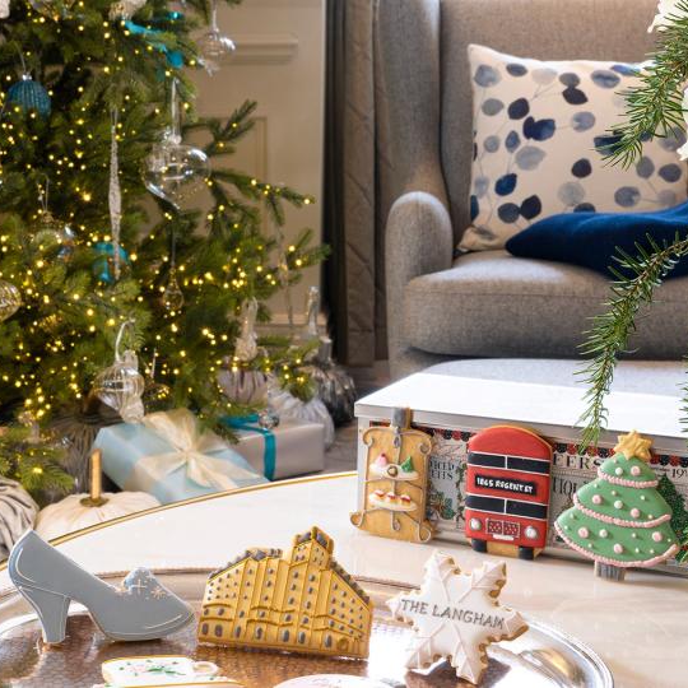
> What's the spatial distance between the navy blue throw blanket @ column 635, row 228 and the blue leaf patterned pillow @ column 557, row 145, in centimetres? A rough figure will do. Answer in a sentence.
The distance of the navy blue throw blanket @ column 635, row 228 from the blue leaf patterned pillow @ column 557, row 145 is about 45 cm.
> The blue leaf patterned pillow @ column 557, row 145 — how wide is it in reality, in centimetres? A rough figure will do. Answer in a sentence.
Measured across, the blue leaf patterned pillow @ column 557, row 145 comes to 41 cm.
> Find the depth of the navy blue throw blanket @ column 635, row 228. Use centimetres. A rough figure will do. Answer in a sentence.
From the lens, the navy blue throw blanket @ column 635, row 228 is about 322 cm away.
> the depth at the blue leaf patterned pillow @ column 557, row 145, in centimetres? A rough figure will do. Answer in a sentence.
The blue leaf patterned pillow @ column 557, row 145 has a depth from the camera of 362 cm.
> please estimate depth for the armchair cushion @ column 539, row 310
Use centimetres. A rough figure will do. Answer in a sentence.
Relative to the camera, the armchair cushion @ column 539, row 310 sits at a depth of 319 cm.
